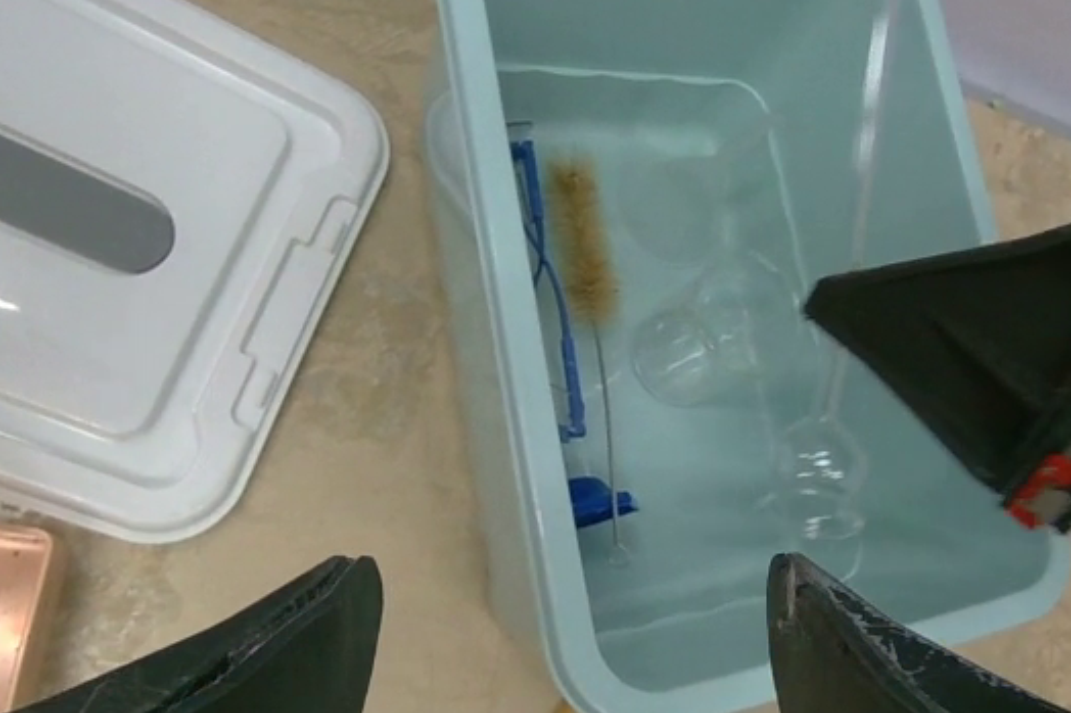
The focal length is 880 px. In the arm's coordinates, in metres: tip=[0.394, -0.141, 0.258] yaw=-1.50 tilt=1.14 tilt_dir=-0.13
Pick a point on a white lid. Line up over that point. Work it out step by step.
White lid: pixel (33, 291)
Spot straight below the gripper: (355, 625)
Error right in the picture: about -0.129 m
Error up in the picture: about 0.117 m
Picture right, in the arm's axes = (cos(yaw), sin(yaw)) = (cos(-1.50), sin(-1.50)) = (0.071, -0.997)
Picture up, in the arm's axes = (-sin(yaw), cos(yaw)) = (0.997, 0.071)
Move = error right * picture right + error up * picture up = -0.129 * (0.071, -0.997) + 0.117 * (0.997, 0.071) = (0.107, 0.137) m
New position = tip + move = (0.394, -0.141) + (0.107, 0.137) = (0.501, -0.004) m
Length of the move = sqrt(0.107^2 + 0.137^2) = 0.174 m
Lined up before moving (within 0.02 m)? 0.174 >= 0.02, so no
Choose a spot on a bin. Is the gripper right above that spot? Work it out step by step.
Bin: pixel (642, 39)
Spot straight below the gripper: (355, 625)
Error right in the picture: about 0.094 m
Error up in the picture: about 0.259 m
Picture right, in the arm's axes = (cos(yaw), sin(yaw)) = (cos(-1.50), sin(-1.50)) = (0.071, -0.997)
Picture up, in the arm's axes = (-sin(yaw), cos(yaw)) = (0.997, 0.071)
Move = error right * picture right + error up * picture up = 0.094 * (0.071, -0.997) + 0.259 * (0.997, 0.071) = (0.265, -0.075) m
New position = tip + move = (0.394, -0.141) + (0.265, -0.075) = (0.659, -0.216) m
Length of the move = sqrt(0.265^2 + (-0.075)^2) = 0.275 m
Lined up (within 0.02 m)? 0.275 >= 0.02, so no
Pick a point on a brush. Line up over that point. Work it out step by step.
Brush: pixel (587, 266)
Spot straight below the gripper: (355, 625)
Error right in the picture: about 0.095 m
Error up in the picture: about 0.174 m
Picture right, in the arm's axes = (cos(yaw), sin(yaw)) = (cos(-1.50), sin(-1.50)) = (0.071, -0.997)
Picture up, in the arm's axes = (-sin(yaw), cos(yaw)) = (0.997, 0.071)
Move = error right * picture right + error up * picture up = 0.095 * (0.071, -0.997) + 0.174 * (0.997, 0.071) = (0.180, -0.082) m
New position = tip + move = (0.394, -0.141) + (0.180, -0.082) = (0.574, -0.223) m
Length of the move = sqrt(0.180^2 + (-0.082)^2) = 0.198 m
Lined up before moving (within 0.02 m)? 0.198 >= 0.02, so no
